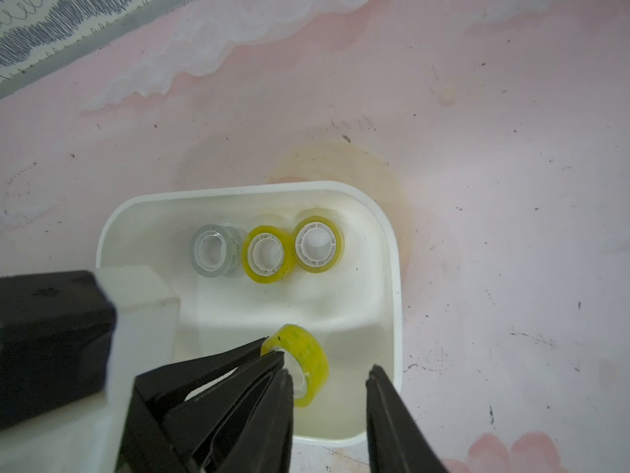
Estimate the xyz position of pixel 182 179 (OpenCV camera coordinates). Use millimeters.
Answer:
(-144, -58, 294)

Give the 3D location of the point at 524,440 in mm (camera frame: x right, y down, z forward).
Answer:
(166, 151, 205)

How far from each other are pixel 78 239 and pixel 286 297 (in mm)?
274

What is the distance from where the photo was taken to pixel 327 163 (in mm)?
251

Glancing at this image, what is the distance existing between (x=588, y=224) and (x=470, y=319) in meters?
0.112

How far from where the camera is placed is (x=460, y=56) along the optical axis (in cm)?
22.3

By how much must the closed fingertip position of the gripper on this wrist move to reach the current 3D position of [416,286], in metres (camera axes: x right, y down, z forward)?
(0.084, -0.009, 0.132)

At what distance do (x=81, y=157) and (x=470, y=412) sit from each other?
48.4cm

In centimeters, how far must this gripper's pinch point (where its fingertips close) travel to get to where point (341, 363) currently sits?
15.7

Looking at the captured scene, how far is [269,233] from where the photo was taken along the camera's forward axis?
248mm

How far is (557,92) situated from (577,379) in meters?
0.211

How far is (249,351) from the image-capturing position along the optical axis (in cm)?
18.2

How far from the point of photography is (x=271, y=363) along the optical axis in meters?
0.164

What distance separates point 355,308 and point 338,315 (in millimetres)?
17

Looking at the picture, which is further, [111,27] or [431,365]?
[111,27]

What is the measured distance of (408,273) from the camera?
0.229 meters

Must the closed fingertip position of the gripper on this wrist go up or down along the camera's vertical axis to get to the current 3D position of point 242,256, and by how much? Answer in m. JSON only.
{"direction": "up", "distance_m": 0.032}

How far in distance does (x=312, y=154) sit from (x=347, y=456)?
0.260 metres

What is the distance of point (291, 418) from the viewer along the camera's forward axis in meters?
0.094

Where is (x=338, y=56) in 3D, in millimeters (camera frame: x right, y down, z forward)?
(23, -161, 251)

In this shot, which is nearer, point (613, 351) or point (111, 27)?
point (613, 351)

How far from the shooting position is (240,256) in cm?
26.9

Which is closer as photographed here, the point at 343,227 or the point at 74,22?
the point at 343,227

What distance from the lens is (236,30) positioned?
0.281 metres

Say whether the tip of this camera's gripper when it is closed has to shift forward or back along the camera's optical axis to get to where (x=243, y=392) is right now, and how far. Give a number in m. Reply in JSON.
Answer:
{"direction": "forward", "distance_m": 0.053}
